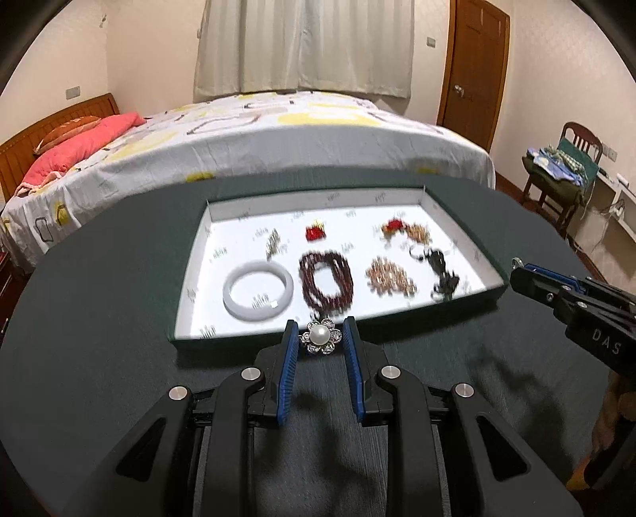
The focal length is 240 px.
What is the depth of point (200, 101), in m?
1.381
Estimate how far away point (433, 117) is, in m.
1.760
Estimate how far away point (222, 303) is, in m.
0.219
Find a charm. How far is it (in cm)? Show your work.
Position in the image: (321, 336)
Opposite edges: (309, 322), (331, 352)
Span in the image = sqrt((331 - 309)**2 + (352 - 322)**2) = 37 px
Physical span ~ 2.0 cm
Depth = focal length * physical span / span in the image = 240 * 2.0 / 37 = 13.0 cm
